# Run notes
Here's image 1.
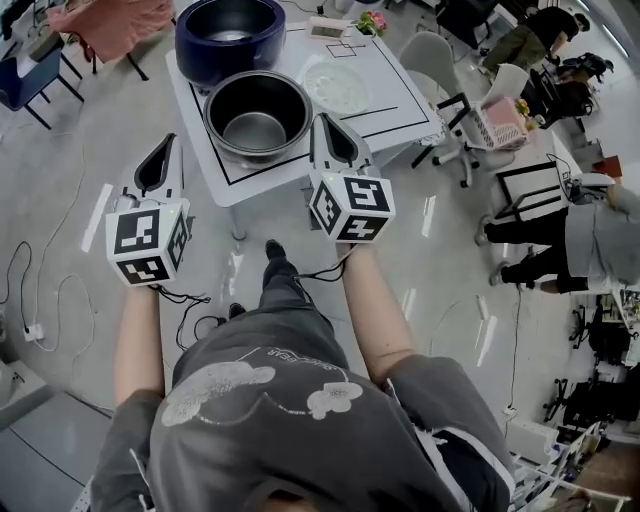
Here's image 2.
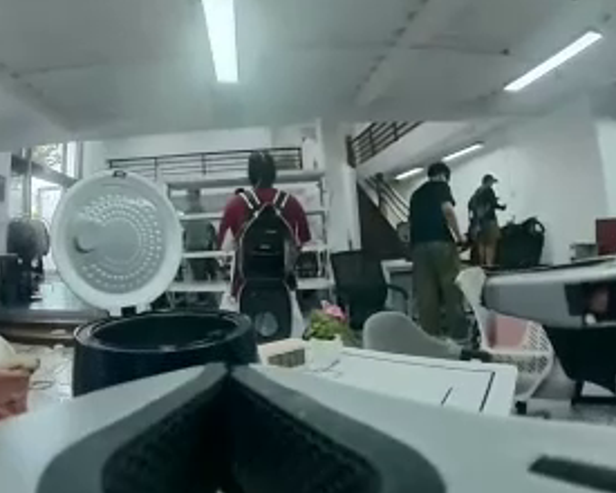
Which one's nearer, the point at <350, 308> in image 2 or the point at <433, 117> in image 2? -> Of the two, the point at <350, 308> in image 2 and the point at <433, 117> in image 2, the one nearest the camera is the point at <350, 308> in image 2.
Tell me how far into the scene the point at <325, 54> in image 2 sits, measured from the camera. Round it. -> From where the picture was taken, the point at <325, 54> in image 2 is about 299 cm away.
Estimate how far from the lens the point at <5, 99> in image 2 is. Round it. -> The camera depth at the point at <5, 99> in image 2 is 232 cm.
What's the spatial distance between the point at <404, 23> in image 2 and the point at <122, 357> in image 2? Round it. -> The direct distance between the point at <404, 23> in image 2 and the point at <122, 357> in image 2 works out to 323 cm.
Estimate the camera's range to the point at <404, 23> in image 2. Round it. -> The camera depth at the point at <404, 23> in image 2 is 260 cm.
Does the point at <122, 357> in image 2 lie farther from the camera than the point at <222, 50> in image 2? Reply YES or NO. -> NO
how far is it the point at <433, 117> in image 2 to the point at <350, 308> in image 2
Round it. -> The actual distance between the point at <433, 117> in image 2 and the point at <350, 308> in image 2 is close to 315 cm.
